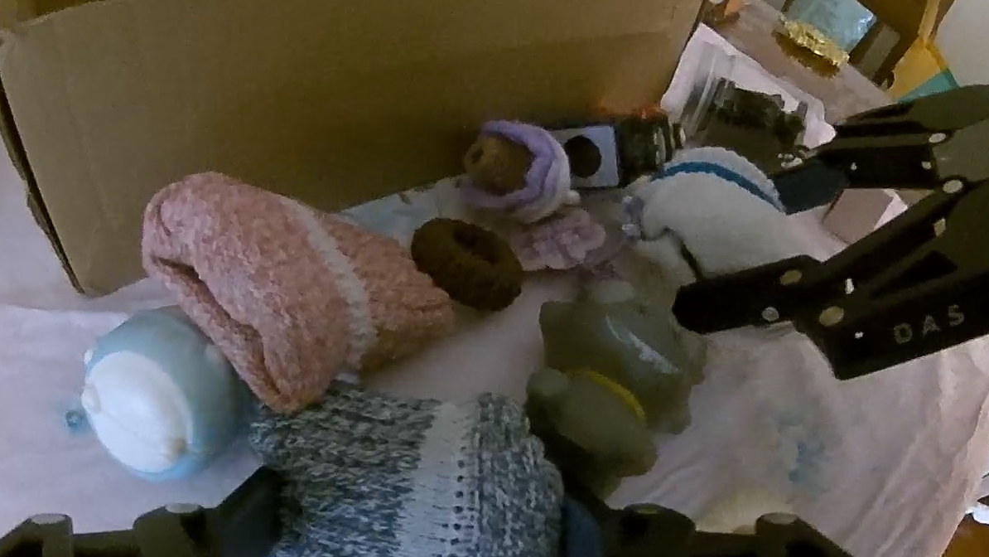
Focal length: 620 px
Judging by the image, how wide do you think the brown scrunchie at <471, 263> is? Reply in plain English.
Somewhere near 0.040 m.
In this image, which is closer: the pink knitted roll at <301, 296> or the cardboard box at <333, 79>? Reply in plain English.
The pink knitted roll is in front.
